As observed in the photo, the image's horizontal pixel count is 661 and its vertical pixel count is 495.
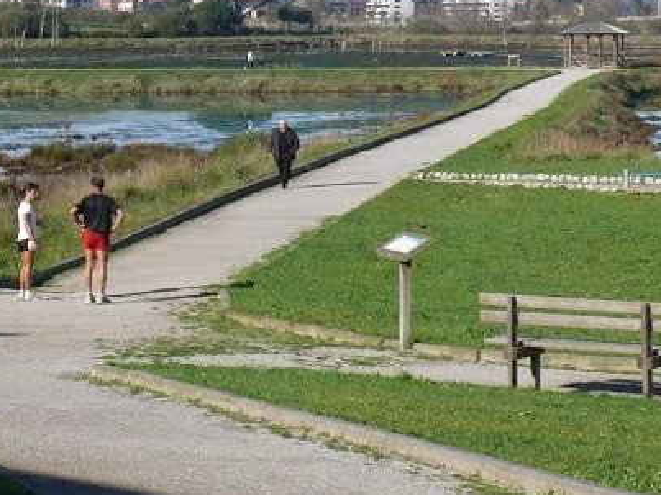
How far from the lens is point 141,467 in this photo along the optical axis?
40.5 ft

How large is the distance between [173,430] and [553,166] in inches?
1161

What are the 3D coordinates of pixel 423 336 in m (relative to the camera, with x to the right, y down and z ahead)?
(0.94, 0.90, 20.60)

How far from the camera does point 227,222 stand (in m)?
32.3

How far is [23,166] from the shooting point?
175 feet

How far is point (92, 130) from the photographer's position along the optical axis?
228 feet

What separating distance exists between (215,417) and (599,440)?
286 cm

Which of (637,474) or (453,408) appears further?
(453,408)

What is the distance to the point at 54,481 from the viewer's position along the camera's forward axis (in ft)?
39.1

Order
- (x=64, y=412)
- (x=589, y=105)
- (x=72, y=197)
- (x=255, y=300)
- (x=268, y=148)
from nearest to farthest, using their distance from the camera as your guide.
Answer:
(x=64, y=412), (x=255, y=300), (x=72, y=197), (x=268, y=148), (x=589, y=105)

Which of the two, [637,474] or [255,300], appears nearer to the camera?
[637,474]

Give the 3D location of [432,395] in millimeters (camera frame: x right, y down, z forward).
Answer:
(797, 1163, 15993)

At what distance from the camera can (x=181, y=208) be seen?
3330cm

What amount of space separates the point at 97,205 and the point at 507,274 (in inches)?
204

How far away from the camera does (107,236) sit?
24115mm

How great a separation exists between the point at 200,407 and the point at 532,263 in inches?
468

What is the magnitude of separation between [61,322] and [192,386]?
21.7 feet

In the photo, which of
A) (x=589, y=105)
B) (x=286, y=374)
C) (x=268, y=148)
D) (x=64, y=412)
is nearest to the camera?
(x=64, y=412)

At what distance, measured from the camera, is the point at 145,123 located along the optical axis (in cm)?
7314

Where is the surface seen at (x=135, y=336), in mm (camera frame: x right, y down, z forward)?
(-2032, 931, 21147)

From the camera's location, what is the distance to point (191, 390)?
1560 cm

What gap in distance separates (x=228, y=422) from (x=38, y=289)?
11.1 m

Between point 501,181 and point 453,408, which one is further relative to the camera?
point 501,181
